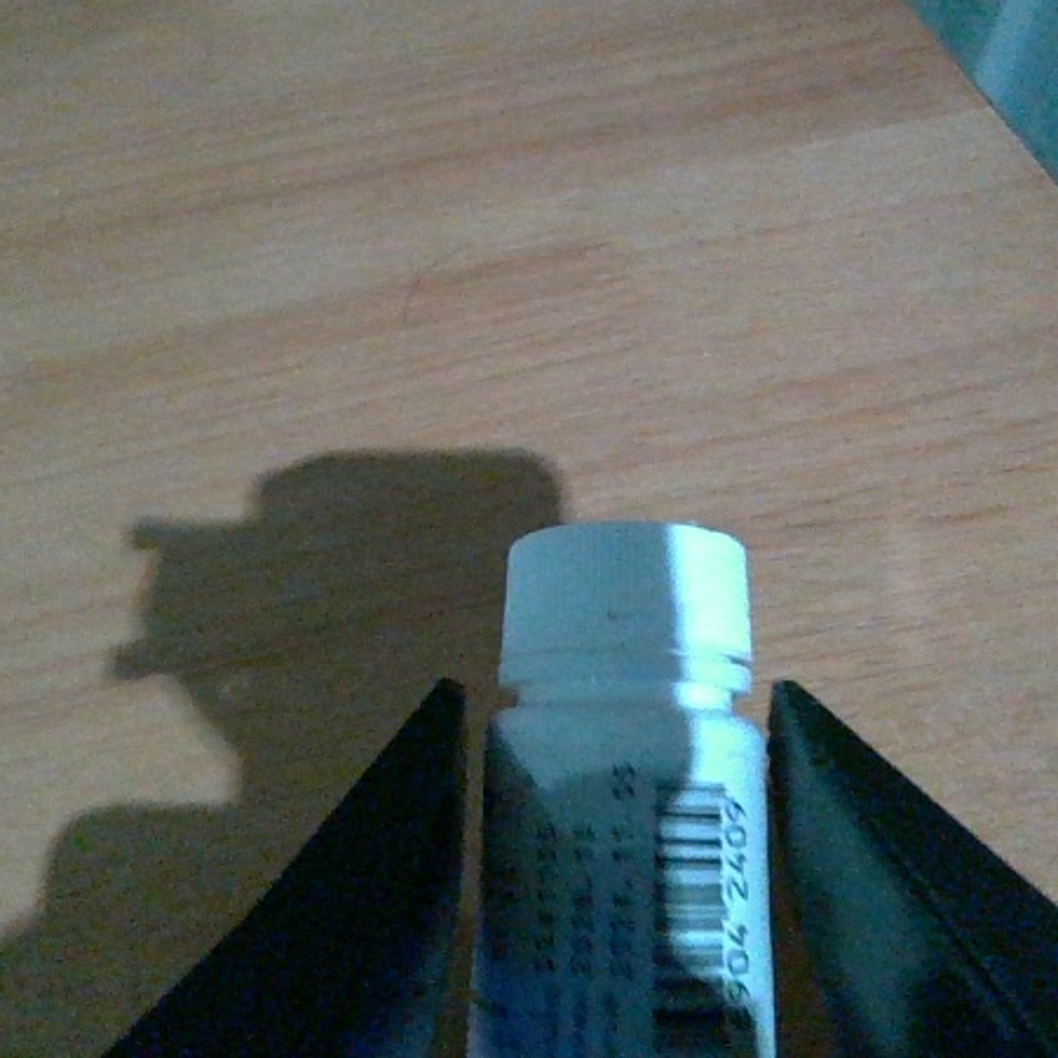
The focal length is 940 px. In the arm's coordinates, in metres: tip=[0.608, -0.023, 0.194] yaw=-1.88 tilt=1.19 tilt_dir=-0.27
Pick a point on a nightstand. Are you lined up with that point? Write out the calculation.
Nightstand: at (491, 214)
Going straight down, the gripper lands at: (608, 715)
Error right in the picture ≈ -0.018 m
Error up in the picture ≈ 0.106 m
Picture right, in the arm's axes = (cos(yaw), sin(yaw)) = (cos(-1.88), sin(-1.88)) = (-0.304, -0.953)
Picture up, in the arm's axes = (-sin(yaw), cos(yaw)) = (0.953, -0.304)
Move = error right × picture right + error up × picture up = -0.018 × (-0.304, -0.953) + 0.106 × (0.953, -0.304) = (0.106, -0.015) m
New position = tip + move = (0.608, -0.023) + (0.106, -0.015) = (0.714, -0.038) m
Distance to move = √(0.106² + (-0.015)²) = 0.107 m
Lined up (within 0.02 m)? 0.107 ≥ 0.02, so no
